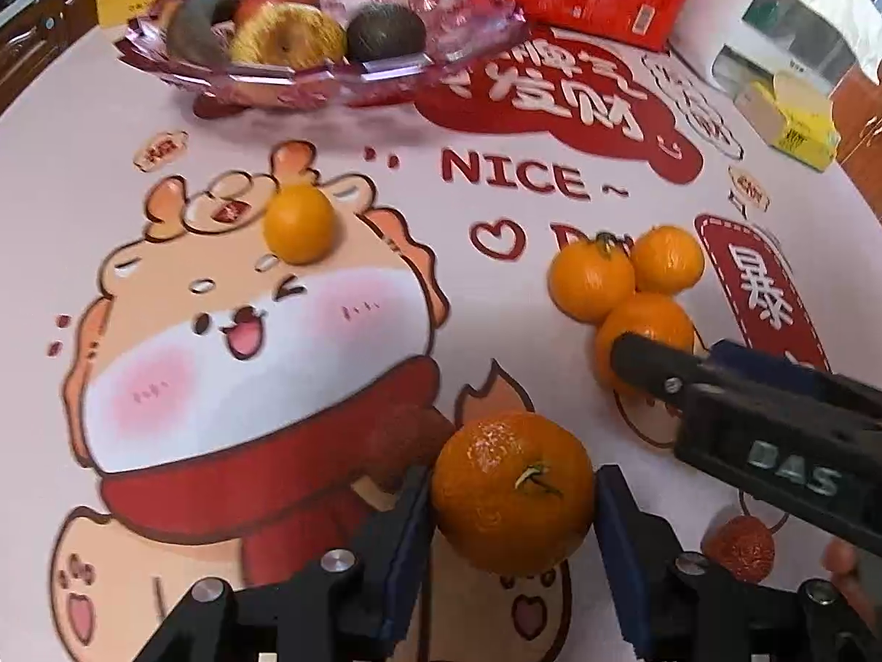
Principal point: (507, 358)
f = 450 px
Q: Determine the 3D coordinates of the tangerine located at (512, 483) in the camera frame, defined as x right, y down, z forward, and express them in cm.
A: [0.1, 2.9, 10.5]
